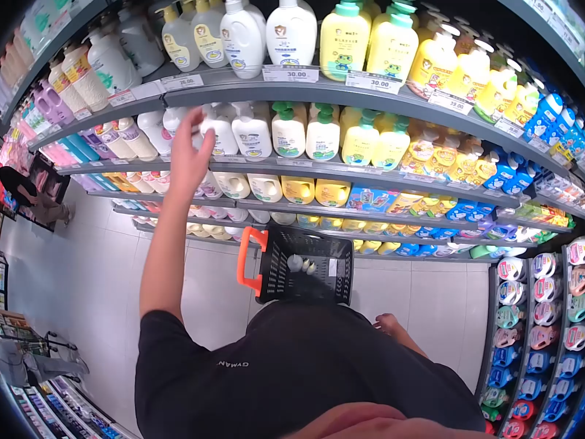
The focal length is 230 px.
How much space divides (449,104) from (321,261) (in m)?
1.356

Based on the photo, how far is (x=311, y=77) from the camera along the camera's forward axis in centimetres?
34.1

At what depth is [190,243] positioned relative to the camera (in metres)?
1.720

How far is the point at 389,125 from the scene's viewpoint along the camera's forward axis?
524 mm

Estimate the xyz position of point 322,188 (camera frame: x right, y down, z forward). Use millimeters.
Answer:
(111, -115, 814)

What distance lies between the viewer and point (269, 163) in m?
0.647

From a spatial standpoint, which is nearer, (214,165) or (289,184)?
(214,165)

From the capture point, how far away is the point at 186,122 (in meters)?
0.328

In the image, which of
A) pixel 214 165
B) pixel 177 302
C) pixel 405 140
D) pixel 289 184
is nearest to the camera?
pixel 177 302

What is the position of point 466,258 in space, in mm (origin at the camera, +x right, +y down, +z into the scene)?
(1527, 349, 1531)

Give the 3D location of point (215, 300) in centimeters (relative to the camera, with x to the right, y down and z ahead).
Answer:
(-55.5, 57.5, 147.1)

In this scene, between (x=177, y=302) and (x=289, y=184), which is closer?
(x=177, y=302)

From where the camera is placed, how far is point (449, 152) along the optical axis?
1.630 feet

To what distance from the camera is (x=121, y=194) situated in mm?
1068

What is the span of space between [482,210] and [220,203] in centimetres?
124.0

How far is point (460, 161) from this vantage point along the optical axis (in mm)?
509

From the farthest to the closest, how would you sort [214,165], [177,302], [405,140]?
[214,165] → [405,140] → [177,302]

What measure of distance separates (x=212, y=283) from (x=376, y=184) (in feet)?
4.587

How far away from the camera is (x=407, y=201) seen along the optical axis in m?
0.773

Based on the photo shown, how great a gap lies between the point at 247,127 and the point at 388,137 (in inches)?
13.92

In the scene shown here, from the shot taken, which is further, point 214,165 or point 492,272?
point 492,272

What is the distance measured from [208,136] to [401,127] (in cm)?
42.6

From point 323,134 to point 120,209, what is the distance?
5.666ft
